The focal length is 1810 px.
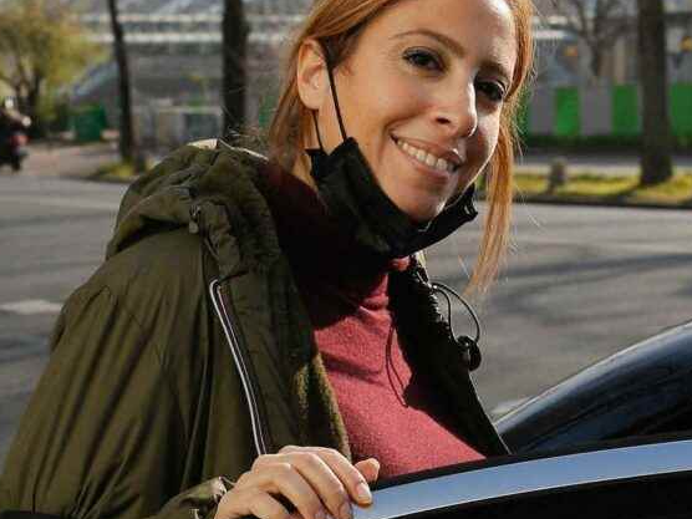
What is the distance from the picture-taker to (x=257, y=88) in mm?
2913

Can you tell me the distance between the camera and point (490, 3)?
2.24 m

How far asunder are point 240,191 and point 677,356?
1456 millimetres

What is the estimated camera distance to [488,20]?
7.32 feet

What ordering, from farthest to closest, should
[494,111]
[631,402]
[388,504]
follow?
1. [631,402]
2. [494,111]
3. [388,504]

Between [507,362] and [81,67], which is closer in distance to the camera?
[507,362]

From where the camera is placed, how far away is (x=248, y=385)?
195cm

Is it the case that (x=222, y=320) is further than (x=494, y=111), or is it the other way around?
(x=494, y=111)

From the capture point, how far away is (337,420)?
206 centimetres

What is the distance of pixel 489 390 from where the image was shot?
28.4 ft

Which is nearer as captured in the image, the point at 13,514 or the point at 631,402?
the point at 13,514

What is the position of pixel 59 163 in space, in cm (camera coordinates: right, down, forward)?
(-734, -245, 4612)

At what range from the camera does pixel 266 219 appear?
2.08 m

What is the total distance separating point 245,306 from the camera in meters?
1.97

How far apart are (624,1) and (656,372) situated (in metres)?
73.1

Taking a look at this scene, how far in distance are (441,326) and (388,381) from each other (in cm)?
18

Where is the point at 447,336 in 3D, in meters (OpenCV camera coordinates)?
(0.14, 0.10, 2.45)

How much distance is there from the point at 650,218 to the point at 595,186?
6.16 metres

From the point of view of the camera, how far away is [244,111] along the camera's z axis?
38.1 metres

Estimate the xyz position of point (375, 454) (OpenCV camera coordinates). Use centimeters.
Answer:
(3, 23, 212)

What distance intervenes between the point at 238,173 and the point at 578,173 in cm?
2825

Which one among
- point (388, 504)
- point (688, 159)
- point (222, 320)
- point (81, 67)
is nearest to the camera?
point (388, 504)

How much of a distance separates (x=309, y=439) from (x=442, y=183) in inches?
15.9
